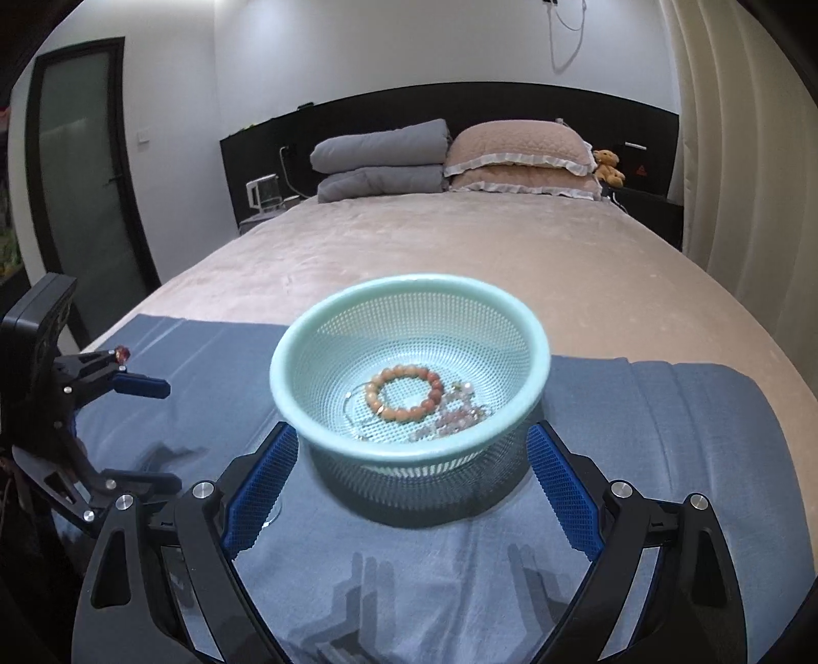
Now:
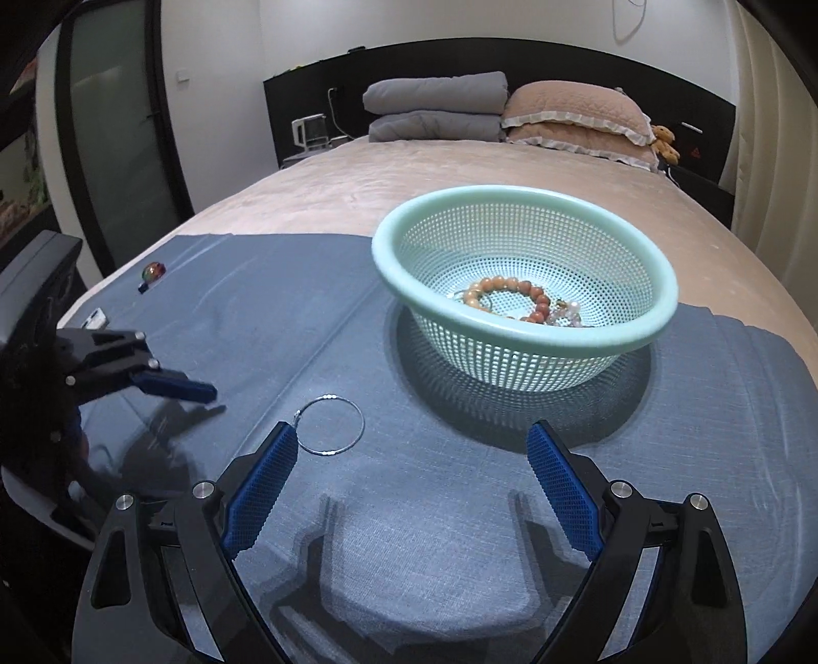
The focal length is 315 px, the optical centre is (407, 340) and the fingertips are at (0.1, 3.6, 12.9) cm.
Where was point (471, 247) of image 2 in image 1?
[377, 336]
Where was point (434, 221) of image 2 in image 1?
[334, 324]
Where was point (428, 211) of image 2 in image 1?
[327, 317]
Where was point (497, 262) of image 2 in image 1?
[402, 347]
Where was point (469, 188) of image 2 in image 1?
[371, 283]
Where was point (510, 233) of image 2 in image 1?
[411, 319]
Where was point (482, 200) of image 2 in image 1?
[381, 294]
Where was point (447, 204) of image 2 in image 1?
[347, 304]
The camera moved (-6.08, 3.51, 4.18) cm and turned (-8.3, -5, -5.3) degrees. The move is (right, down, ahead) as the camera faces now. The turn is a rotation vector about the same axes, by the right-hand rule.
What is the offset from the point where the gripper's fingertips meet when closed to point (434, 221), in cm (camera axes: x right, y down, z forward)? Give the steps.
In image 1: (334, 324)
Lens distortion: small
With the camera's turn undone = (334, 324) rotated by (8.3, 5, 5.3) degrees = (365, 273)
Shift in x = 365 − 434 = -69 px
Pixels from centre = 365 − 407 = -42 px
Depth = (focal length × move right − pixels from centre × move ahead) / shift = (315 × (-6.08) − (-42) × 4.18) / (-69) = (-1915.2 − (-175.56)) / (-69) = -1739.64 / (-69) = 25.2 cm
Right of the camera ≈ 2.3 cm
Down from the camera ≈ -10.1 cm
Offset = (right, down, depth) − fingertips = (2.3, -10.1, 25.2) − (0.1, 3.6, 12.9) = (2.2, -13.7, 12.3) cm
Between the fingers? no
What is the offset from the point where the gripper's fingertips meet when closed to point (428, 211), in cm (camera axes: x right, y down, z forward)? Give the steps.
In image 1: (327, 317)
Lens distortion: small
With the camera's turn undone = (327, 317) rotated by (8.3, 5, 5.3) degrees = (359, 265)
Shift in x = 359 − 428 = -69 px
Pixels from centre = 359 − 407 = -48 px
Depth = (focal length × move right − pixels from centre × move ahead) / shift = (315 × (-6.08) − (-48) × 4.18) / (-69) = (-1915.2 − (-200.64)) / (-69) = -1714.56 / (-69) = 24.8 cm
Right of the camera ≈ 1.8 cm
Down from the camera ≈ -10.9 cm
Offset = (right, down, depth) − fingertips = (1.8, -10.9, 24.8) − (0.1, 3.6, 12.9) = (1.7, -14.5, 11.9) cm
Between the fingers? no
